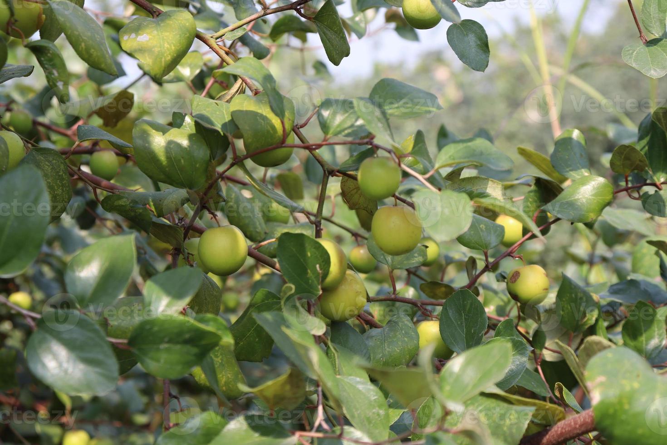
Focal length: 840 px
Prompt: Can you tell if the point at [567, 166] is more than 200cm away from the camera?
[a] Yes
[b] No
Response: b

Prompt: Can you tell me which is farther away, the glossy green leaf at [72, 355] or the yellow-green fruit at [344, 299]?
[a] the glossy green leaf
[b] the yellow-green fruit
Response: b

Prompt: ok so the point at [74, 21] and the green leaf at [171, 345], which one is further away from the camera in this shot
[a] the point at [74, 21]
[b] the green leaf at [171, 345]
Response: a

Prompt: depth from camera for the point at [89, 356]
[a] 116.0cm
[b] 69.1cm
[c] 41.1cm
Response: c

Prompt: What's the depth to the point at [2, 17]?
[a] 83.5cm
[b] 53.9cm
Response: b

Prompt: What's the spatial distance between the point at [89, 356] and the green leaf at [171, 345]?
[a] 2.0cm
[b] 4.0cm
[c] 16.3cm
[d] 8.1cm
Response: b

